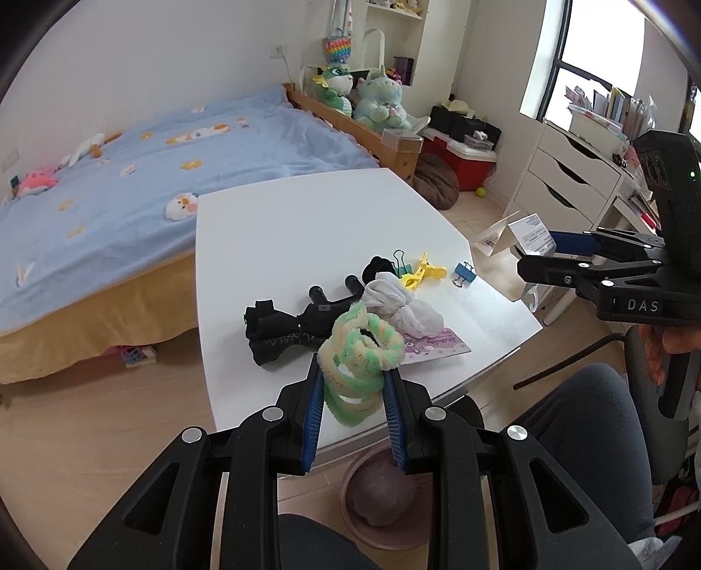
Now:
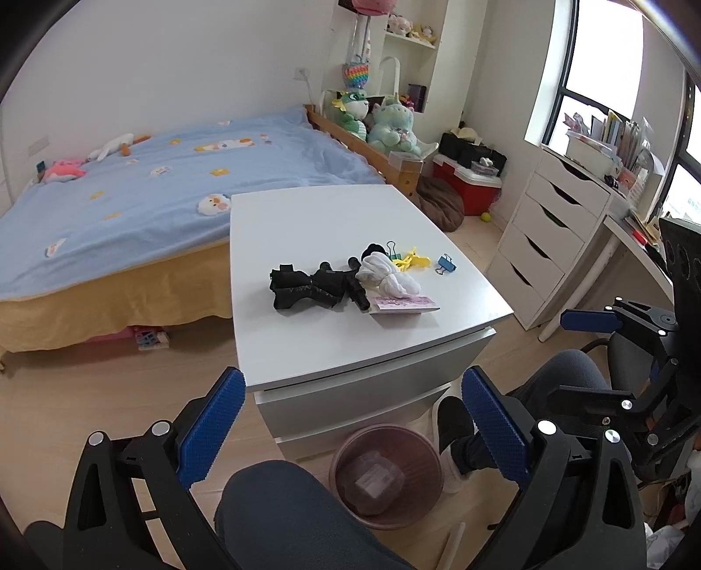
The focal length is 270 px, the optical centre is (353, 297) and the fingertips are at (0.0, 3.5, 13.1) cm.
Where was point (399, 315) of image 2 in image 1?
[420, 363]
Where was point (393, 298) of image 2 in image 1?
[410, 340]
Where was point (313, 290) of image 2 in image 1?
[303, 338]
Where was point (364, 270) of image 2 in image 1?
[369, 301]
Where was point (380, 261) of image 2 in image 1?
[390, 288]
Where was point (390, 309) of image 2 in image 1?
[409, 362]
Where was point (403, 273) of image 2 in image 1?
[419, 299]
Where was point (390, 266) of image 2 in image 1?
[403, 293]
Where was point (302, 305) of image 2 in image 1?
[291, 354]
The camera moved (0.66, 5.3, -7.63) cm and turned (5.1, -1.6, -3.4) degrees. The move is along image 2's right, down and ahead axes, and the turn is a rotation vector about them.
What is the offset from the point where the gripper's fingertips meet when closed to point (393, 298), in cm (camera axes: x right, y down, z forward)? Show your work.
In image 1: (410, 340)
Lens distortion: small
Corrected for the turn = (410, 340) rotated by (-5.1, 1.6, 3.4) degrees = (416, 369)
Shift in y = 369 - 298 = 71 px
Pixels from centre = 369 - 297 = 72 px
Depth = (focal length * move down - pixels from centre * move ahead) / shift = (270 * 5.3 - 72 * (-7.63)) / 71 = (1431 - (-549.36)) / 71 = 1980.36 / 71 = 27.9 cm
Right of the camera = (x - centre x) * depth / focal length = (393 - 353) * 27.9 / 270 = 4.1 cm
Down from the camera = (y - centre y) * depth / focal length = (298 - 297) * 27.9 / 270 = 0.1 cm
Offset = (right, down, depth) - fingertips = (4.1, 0.1, 27.9) - (0.0, 3.5, 13.1) = (4.1, -3.4, 14.8) cm
Between the fingers? no
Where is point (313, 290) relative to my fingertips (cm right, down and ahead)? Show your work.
In image 1: (303, 338)
Lens distortion: small
Corrected for the turn = (303, 338) rotated by (-5.1, 1.6, 3.4) degrees = (307, 360)
Shift in y = 360 - 290 = 70 px
Pixels from centre = 360 - 297 = 63 px
Depth = (focal length * move down - pixels from centre * move ahead) / shift = (270 * 5.3 - 63 * (-7.63)) / 70 = (1431 - (-480.69)) / 70 = 1911.69 / 70 = 27.3 cm
Right of the camera = (x - centre x) * depth / focal length = (313 - 353) * 27.3 / 270 = -4.0 cm
Down from the camera = (y - centre y) * depth / focal length = (290 - 297) * 27.3 / 270 = -0.7 cm
Offset = (right, down, depth) - fingertips = (-4.0, -0.7, 27.3) - (0.0, 3.5, 13.1) = (-4.0, -4.2, 14.2) cm
Between the fingers? no
